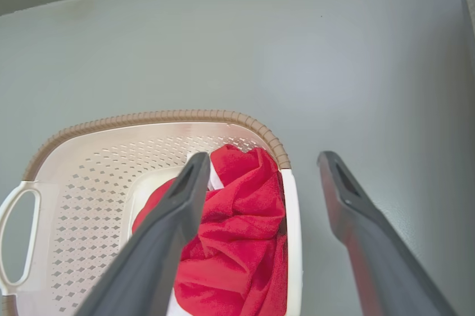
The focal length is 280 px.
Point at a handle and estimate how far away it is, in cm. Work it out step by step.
Position in the image: (27, 187)
Edges: (2, 294), (21, 182)
Span in the image = √((21 - 2)² + (294 - 182)²) = 114 px
Real span ≈ 10.7 cm
Depth = focal length · real span / span in the image = 280 · 10.7 / 114 = 26.3 cm
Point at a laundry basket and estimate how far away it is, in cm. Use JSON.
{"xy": [97, 169], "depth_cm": 34.2}
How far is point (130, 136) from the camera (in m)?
0.300
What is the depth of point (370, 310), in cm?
6.3
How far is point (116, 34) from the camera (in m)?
0.502
